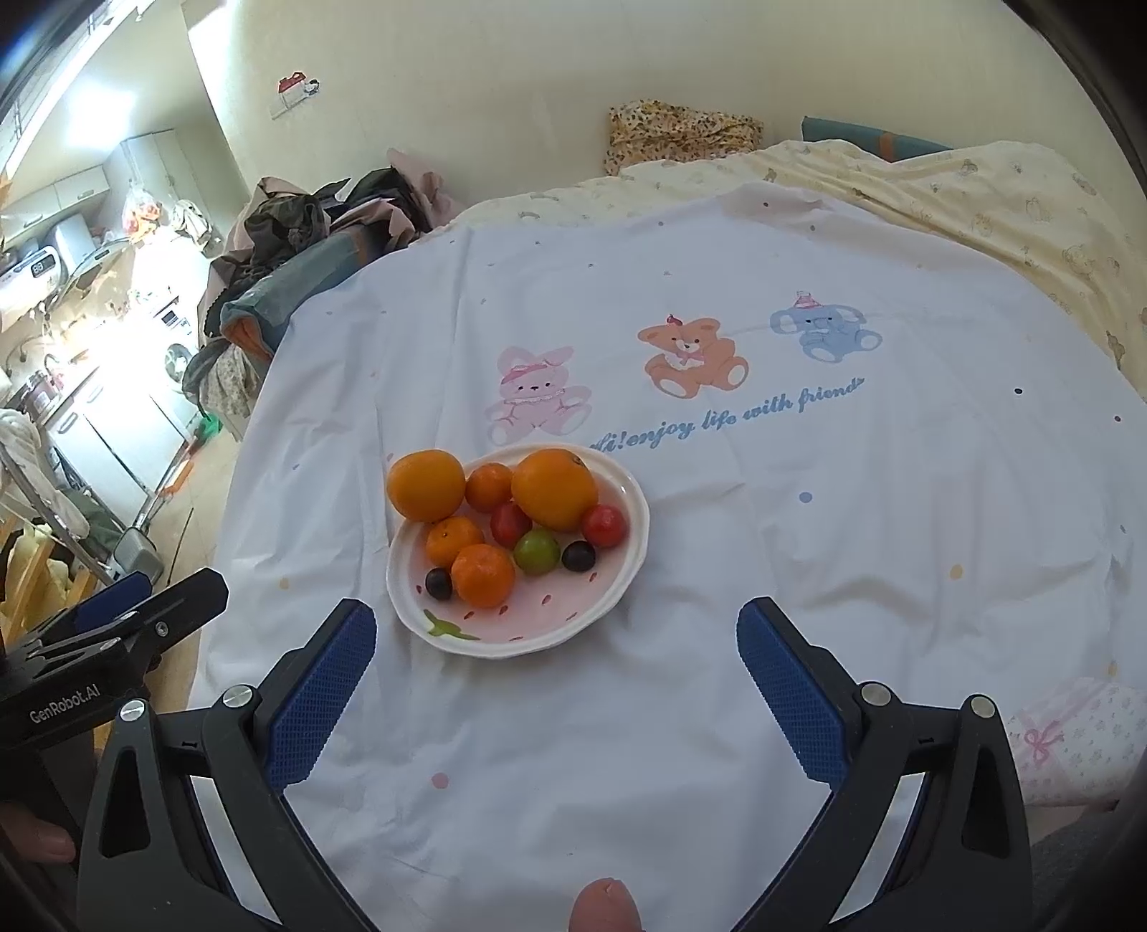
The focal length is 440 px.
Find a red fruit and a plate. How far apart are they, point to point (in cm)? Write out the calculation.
Red fruit: pixel (603, 525), depth ≈ 29.8 cm
Plate: pixel (547, 609), depth ≈ 29.0 cm
Offset in the image plane ≈ 6.8 cm
Depth offset = 29.8 − 29.0 = 0.8 cm
Total distance = √(offset in the image plane² + depth offset²) = √(6.8² + 0.8²) = 6.8 cm
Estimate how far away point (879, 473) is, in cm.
27.0
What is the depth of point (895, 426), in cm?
28.9
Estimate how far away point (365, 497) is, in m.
0.392
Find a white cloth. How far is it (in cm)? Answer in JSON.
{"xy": [925, 538], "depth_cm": 22.4}
